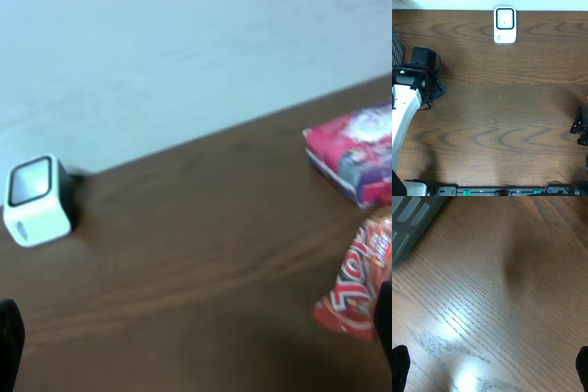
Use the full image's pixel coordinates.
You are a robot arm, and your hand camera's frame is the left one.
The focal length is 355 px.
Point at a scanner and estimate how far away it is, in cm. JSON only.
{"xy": [38, 201], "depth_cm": 49.2}
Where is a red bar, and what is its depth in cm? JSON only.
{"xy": [369, 270], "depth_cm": 31.3}
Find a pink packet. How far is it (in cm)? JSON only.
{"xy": [384, 146], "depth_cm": 37.6}
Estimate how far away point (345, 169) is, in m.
0.386
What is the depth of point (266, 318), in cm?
32.5
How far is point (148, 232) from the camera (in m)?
0.475
